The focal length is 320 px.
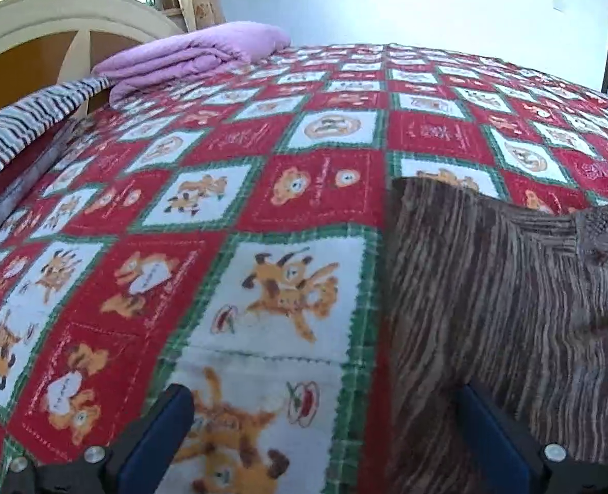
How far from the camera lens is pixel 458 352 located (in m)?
0.104

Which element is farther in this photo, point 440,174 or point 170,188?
point 170,188

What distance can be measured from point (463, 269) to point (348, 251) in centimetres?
5.8

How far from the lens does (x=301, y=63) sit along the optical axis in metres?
0.630

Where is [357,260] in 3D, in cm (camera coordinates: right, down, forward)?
(2.6, 0.6, 15.3)

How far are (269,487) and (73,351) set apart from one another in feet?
0.428

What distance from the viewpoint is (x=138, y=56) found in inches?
26.25

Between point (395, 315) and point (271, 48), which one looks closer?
point (395, 315)

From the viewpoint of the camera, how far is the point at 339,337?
0.122 m

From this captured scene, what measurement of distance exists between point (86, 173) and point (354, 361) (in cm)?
40.5

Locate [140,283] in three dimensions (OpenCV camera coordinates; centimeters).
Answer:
(-9.5, 1.8, 16.6)

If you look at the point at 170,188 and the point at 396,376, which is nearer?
the point at 396,376

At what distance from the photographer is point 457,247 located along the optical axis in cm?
14.1

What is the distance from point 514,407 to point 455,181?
161mm

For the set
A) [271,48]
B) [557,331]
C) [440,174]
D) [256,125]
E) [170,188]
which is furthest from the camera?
[271,48]

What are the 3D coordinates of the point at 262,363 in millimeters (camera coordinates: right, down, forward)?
(-17, 45, 118)

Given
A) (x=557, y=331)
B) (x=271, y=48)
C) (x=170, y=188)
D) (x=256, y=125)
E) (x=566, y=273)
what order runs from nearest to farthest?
(x=557, y=331)
(x=566, y=273)
(x=170, y=188)
(x=256, y=125)
(x=271, y=48)

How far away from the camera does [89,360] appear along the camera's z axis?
12.8 centimetres

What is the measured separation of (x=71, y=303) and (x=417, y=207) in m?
0.216

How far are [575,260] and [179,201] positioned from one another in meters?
0.275

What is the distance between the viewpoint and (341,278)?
146mm

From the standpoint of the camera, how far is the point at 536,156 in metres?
0.240

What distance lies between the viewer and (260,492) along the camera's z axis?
0.080m
